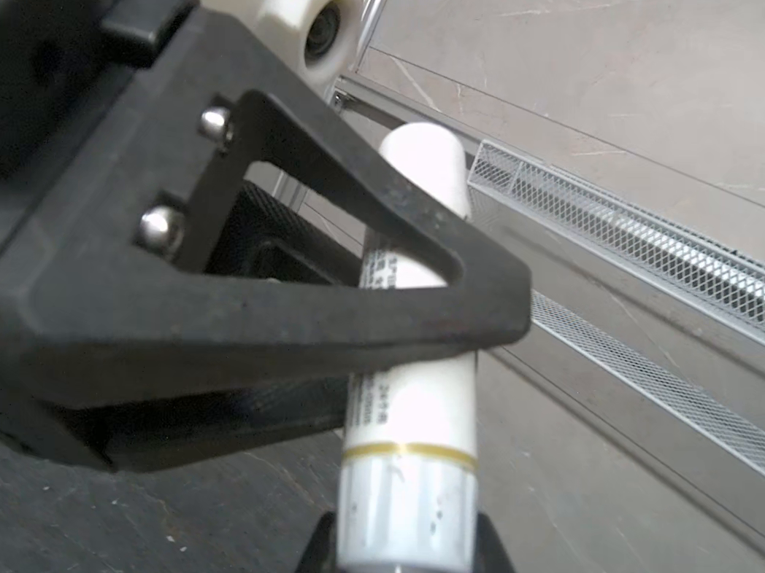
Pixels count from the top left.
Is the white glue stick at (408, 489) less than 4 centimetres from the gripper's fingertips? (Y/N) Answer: Y.
